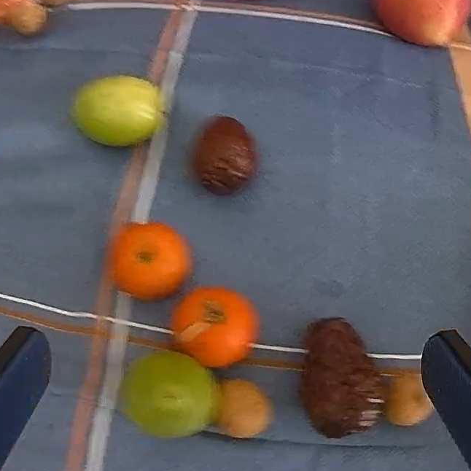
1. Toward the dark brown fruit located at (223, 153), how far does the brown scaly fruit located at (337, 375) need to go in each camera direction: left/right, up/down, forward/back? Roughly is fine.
Left by 47 mm, up by 94 mm, forward by 47 mm.
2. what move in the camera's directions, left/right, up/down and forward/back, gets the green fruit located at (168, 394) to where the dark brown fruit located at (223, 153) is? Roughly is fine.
Right by 19 mm, up by 92 mm, forward by 67 mm.
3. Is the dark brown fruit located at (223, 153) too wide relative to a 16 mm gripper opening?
Yes.
